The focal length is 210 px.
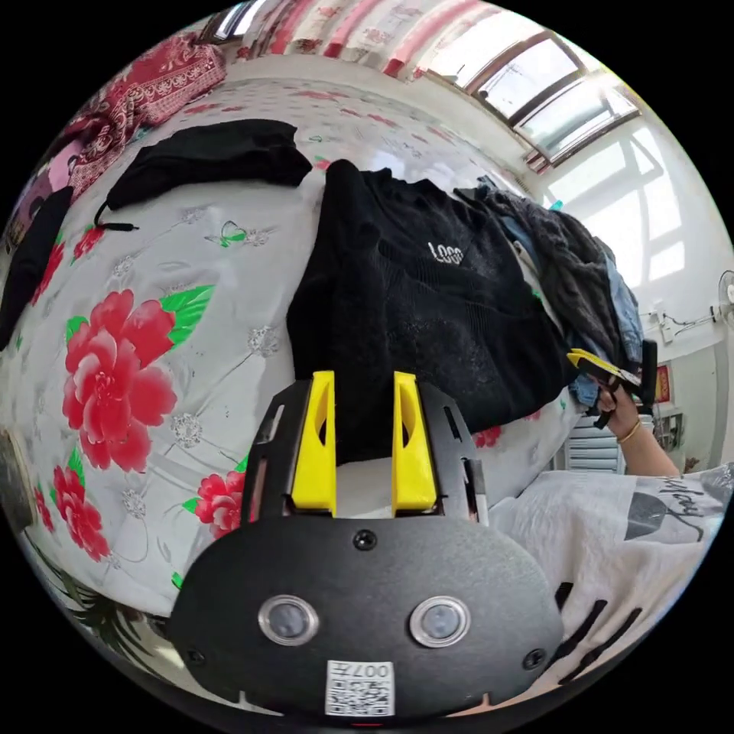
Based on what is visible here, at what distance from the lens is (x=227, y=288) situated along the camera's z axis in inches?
7.94

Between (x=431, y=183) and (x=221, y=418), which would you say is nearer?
(x=221, y=418)

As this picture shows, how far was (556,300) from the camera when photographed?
513 mm

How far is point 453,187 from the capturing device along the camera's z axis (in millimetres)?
511

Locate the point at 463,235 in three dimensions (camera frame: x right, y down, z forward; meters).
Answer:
(0.209, -0.306, 0.397)

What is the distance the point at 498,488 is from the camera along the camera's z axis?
0.283m

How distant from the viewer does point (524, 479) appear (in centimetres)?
31.3

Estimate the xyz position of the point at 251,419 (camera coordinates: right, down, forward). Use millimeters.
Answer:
(-116, 46, 189)

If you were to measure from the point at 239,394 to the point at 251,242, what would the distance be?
0.638ft

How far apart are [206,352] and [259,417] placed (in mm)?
87

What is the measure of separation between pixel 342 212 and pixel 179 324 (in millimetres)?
240

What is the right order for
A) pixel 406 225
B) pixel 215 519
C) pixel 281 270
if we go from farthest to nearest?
pixel 406 225 → pixel 281 270 → pixel 215 519

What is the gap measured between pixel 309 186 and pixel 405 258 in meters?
0.225

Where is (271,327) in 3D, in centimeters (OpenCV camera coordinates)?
(-10.7, -4.9, 21.5)

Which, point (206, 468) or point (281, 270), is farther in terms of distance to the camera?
point (281, 270)

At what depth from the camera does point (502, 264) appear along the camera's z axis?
0.392m

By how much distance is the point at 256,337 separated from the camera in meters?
0.206

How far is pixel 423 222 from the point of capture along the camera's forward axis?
1.143 feet

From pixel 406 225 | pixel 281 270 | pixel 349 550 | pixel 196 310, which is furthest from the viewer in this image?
pixel 406 225

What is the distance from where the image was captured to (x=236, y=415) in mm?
184

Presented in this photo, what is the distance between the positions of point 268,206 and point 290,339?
229 millimetres

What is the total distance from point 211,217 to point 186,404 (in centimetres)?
25.7

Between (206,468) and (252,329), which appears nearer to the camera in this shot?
(206,468)
